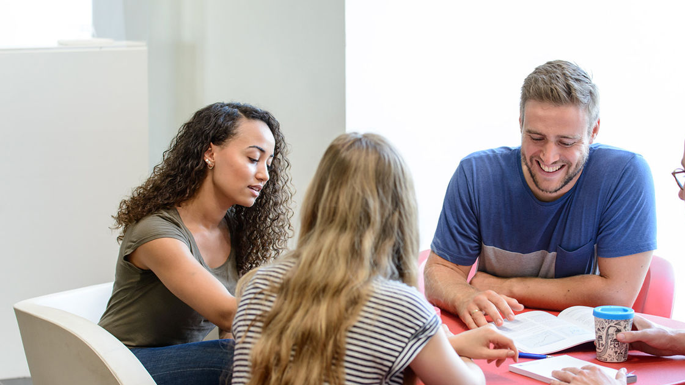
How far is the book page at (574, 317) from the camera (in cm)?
486.8
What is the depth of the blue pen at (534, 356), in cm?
456.3
